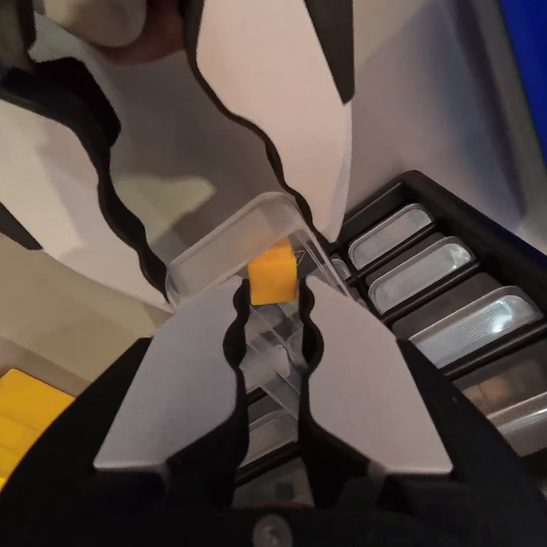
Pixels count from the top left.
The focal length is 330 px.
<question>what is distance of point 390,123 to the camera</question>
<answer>0.237 m</answer>
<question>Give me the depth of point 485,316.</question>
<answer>0.138 m</answer>
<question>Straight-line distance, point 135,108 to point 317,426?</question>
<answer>0.223 m</answer>
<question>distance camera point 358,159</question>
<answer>0.248 m</answer>
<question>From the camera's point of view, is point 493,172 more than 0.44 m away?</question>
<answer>No</answer>
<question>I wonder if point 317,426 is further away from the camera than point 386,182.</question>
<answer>No</answer>
